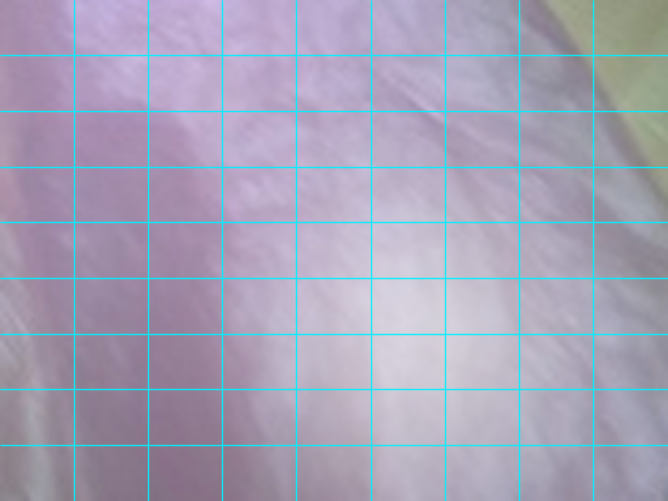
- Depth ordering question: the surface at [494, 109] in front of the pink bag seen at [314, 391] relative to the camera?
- no
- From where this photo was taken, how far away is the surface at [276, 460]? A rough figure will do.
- ~0.14 metres
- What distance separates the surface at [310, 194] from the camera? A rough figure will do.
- ~0.17 metres
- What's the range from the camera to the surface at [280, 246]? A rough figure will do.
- ~0.16 metres
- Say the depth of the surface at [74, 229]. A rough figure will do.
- ~0.17 metres
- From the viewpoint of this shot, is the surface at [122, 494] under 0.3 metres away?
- yes
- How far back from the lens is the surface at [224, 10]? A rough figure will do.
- ~0.19 metres
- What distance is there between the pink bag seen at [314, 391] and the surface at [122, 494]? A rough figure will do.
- ~0.03 metres
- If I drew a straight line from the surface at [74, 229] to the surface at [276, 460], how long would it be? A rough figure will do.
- ~0.06 metres
